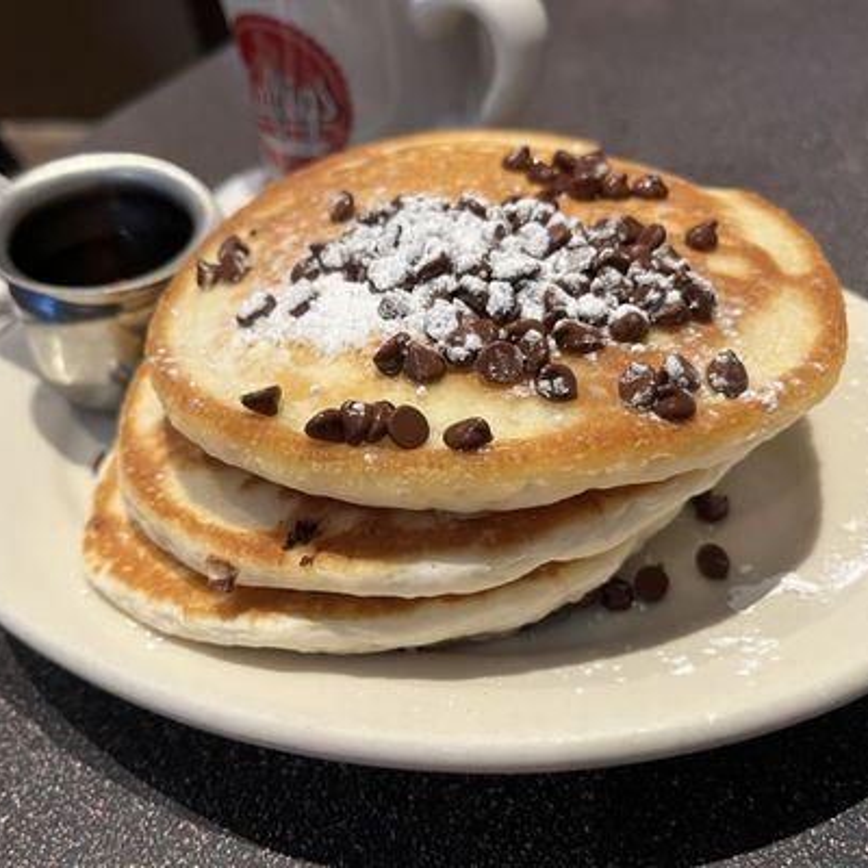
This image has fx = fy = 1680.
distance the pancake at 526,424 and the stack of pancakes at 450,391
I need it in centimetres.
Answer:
About 1.7 centimetres
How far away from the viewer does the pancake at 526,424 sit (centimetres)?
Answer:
About 32.2 centimetres
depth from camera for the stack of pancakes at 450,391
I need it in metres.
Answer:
About 0.330 metres
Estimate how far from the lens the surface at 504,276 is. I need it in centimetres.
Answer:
About 34.3 centimetres
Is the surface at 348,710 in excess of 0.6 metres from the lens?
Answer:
Nope
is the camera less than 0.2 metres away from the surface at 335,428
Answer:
Nope
